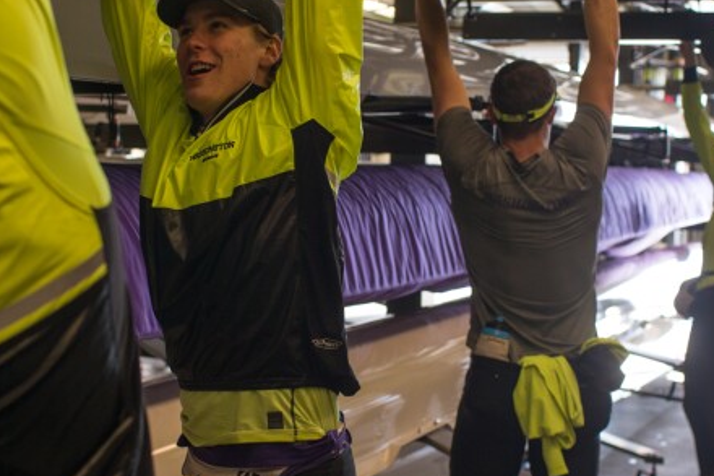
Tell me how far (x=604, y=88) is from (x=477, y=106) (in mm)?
1271

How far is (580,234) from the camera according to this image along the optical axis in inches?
114

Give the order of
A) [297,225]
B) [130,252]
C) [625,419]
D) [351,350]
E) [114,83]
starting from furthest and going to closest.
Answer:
[625,419]
[351,350]
[114,83]
[130,252]
[297,225]

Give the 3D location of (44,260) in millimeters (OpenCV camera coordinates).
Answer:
(-244, 18, 955)

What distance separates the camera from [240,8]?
6.15 feet

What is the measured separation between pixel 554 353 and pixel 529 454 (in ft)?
0.81

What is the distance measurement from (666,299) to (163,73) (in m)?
7.95

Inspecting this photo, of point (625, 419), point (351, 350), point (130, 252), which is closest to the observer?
point (130, 252)

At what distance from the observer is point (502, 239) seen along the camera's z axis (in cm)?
290

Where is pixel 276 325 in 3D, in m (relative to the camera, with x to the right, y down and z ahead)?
(-0.12, 0.13, 1.80)

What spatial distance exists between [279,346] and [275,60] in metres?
0.47

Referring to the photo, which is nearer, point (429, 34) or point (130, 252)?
point (130, 252)

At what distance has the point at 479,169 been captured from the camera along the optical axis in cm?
286

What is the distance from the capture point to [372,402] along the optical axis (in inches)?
136

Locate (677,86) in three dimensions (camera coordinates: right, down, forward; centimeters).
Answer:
(230, -108, 884)

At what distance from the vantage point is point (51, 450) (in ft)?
3.26

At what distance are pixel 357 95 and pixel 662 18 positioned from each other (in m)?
3.82

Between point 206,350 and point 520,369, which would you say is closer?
point 206,350

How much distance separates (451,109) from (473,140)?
0.10 m

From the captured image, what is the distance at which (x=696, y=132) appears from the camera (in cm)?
481

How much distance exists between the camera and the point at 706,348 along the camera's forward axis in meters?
4.82

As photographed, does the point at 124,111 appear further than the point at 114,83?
Yes

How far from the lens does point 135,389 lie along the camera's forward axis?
1079mm
